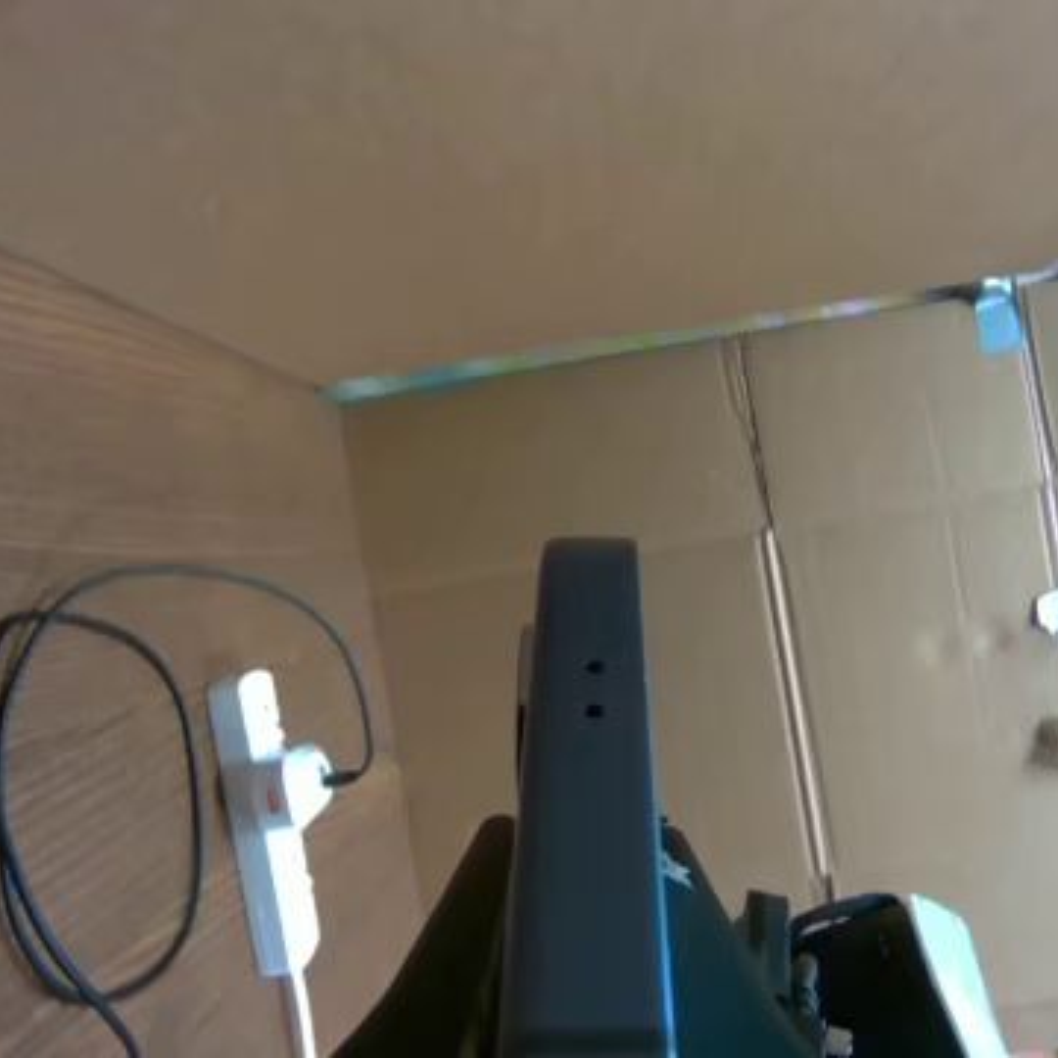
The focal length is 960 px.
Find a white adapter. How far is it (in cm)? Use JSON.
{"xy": [274, 777], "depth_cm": 63.0}
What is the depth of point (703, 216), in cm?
64.8
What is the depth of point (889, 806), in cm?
100.7
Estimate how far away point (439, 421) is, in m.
1.038
